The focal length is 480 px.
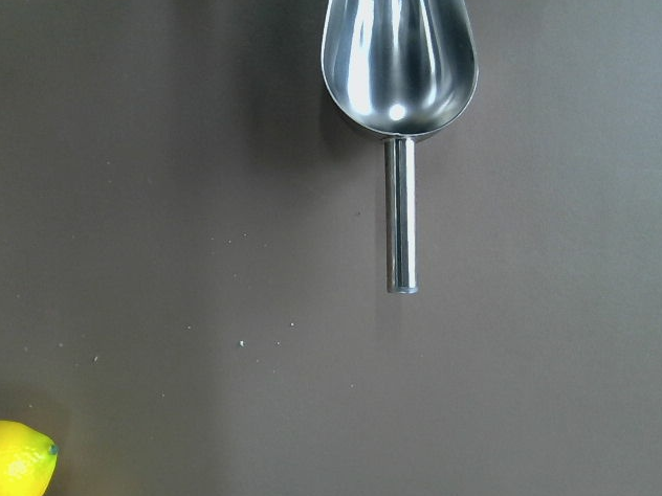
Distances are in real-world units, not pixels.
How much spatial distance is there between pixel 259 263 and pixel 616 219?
264 millimetres

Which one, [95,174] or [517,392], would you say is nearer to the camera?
[95,174]

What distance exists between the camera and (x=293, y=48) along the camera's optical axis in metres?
0.330

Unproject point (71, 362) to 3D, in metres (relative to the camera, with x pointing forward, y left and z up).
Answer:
(0.327, 0.175, -0.077)

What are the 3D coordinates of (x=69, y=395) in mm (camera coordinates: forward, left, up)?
(328, 177, -100)

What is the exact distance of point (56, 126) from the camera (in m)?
0.319

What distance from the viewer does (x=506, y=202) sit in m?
0.349

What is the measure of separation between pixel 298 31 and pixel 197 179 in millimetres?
122

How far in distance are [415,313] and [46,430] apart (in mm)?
265

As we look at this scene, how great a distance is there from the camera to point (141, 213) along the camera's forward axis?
327 millimetres

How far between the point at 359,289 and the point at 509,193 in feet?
0.422

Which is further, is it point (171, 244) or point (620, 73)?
point (620, 73)

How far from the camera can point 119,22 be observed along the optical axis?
1.047 feet

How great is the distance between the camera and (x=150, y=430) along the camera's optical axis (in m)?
0.334

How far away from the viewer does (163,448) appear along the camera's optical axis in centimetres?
33.6

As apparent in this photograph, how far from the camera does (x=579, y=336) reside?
1.178 feet

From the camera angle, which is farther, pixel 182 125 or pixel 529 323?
pixel 529 323

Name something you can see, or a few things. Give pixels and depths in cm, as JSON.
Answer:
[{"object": "metal scoop", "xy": [400, 70], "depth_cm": 31.7}]
